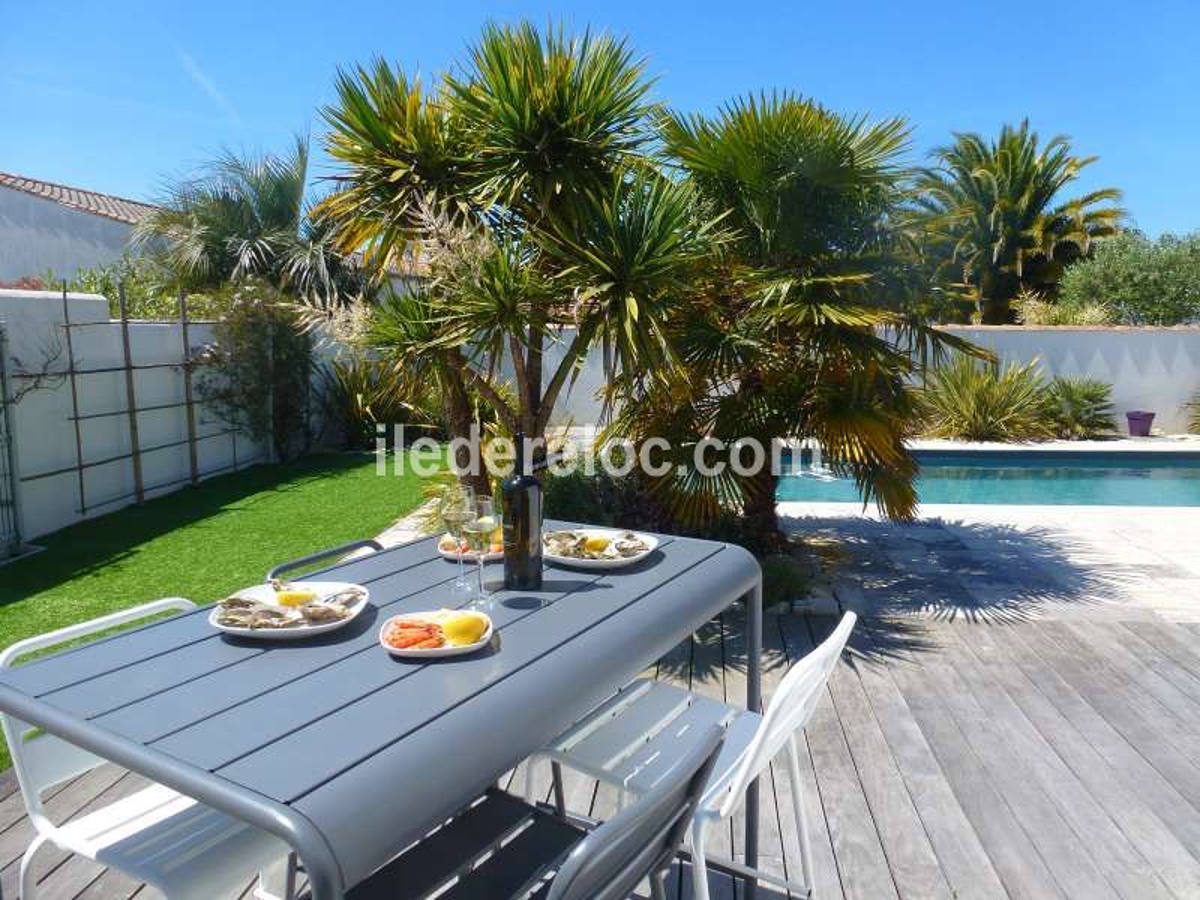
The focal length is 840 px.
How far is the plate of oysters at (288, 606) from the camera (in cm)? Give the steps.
Edge pixels: (211, 610), (364, 610)
Real size ≈ 32.6 cm
Size in pixels = 364 − 211 = 153 px
Depth = focal length × real size ÷ size in pixels = 840 × 32.6 ÷ 153 = 179.0 cm
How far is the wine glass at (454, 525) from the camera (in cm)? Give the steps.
Edge pixels: (457, 482), (457, 591)
Real size ≈ 25.3 cm
Size in pixels = 591 − 482 = 109 px
Depth = focal length × real size ÷ size in pixels = 840 × 25.3 ÷ 109 = 195.0 cm
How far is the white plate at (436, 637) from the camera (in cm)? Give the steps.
Edge pixels: (379, 640), (493, 627)
Real size ≈ 22.1 cm
Size in pixels = √((493 − 379)² + (640 − 627)²) = 115 px
Depth = focal length × real size ÷ size in pixels = 840 × 22.1 ÷ 115 = 161.4 cm
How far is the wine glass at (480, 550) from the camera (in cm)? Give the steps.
Edge pixels: (483, 496), (475, 606)
Real size ≈ 25.7 cm
Size in pixels = √((483 − 475)² + (606 − 496)²) = 110 px
Depth = focal length × real size ÷ size in pixels = 840 × 25.7 ÷ 110 = 196.3 cm
